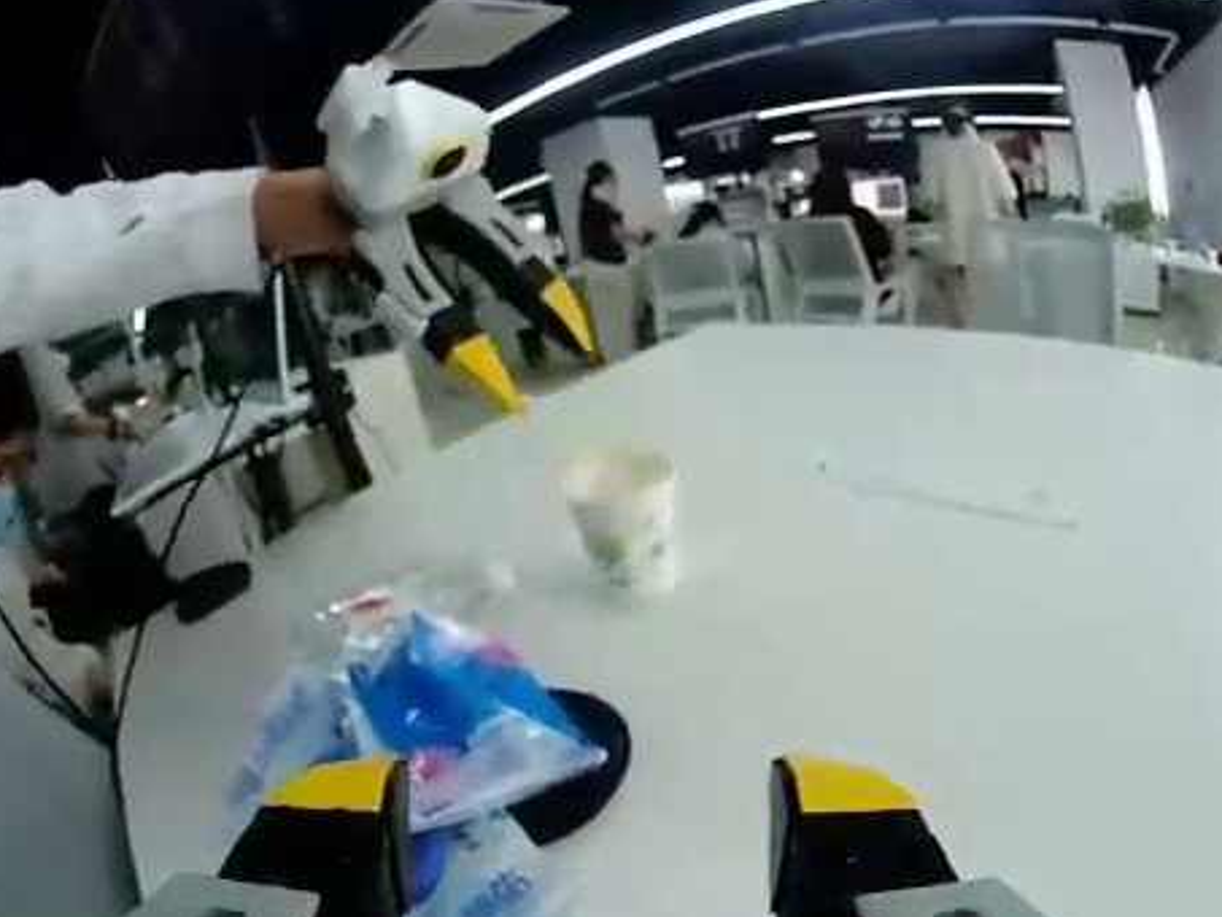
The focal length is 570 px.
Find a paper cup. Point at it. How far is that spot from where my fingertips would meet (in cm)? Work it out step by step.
Where the fingertips would meet: pixel (621, 739), depth ≈ 12.8 cm
Paper cup: pixel (643, 551), depth ≈ 35.1 cm
Ahead = object depth - fingertip depth = 35.1 - 12.8 = 22.3 cm
Right of the fingertips ≈ 3.2 cm
Down from the fingertips ≈ -2.8 cm
Distance = sqrt(ahead^2 + right^2 + down^2) = sqrt(22.3^2 + 3.2^2 + (-2.8)^2) = 22.7 cm
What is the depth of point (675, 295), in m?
2.92
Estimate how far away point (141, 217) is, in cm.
23.2
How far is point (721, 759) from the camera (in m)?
0.24
